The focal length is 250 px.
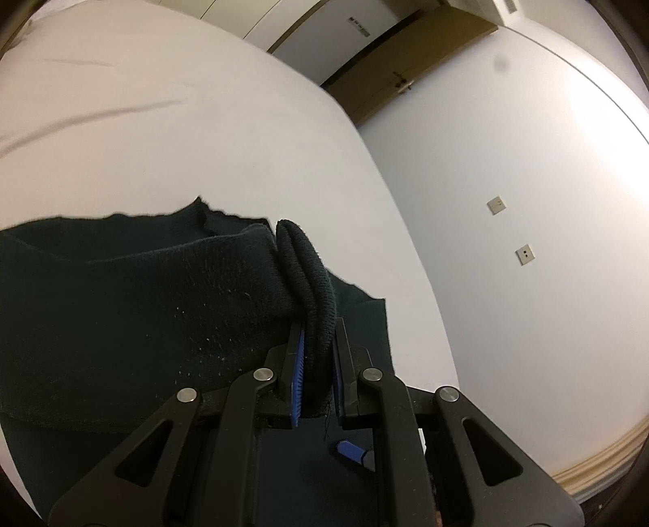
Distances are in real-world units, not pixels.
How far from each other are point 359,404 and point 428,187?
200.8 centimetres

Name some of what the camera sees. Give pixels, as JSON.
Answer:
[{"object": "dark green knit garment", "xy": [122, 316]}, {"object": "white bed", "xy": [183, 134]}]

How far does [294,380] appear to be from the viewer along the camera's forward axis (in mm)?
81

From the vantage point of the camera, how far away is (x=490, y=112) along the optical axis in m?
1.34

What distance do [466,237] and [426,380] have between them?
52.27 inches

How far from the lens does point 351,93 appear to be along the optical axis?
7.559ft

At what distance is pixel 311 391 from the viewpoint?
0.11 meters

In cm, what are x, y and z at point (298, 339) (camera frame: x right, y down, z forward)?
(-0.9, 3.1, 10.4)

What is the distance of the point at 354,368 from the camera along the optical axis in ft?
0.28

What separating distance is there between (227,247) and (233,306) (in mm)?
30

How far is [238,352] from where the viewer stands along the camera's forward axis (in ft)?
0.39

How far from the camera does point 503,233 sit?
132.5 centimetres

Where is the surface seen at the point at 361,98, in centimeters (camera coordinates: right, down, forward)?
(45.6, -177.8, 220.5)

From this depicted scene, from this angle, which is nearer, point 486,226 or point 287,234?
point 287,234

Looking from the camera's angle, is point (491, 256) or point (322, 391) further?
point (491, 256)

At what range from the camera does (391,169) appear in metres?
2.02

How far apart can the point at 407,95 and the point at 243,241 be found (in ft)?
8.47

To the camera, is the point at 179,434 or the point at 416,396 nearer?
the point at 179,434
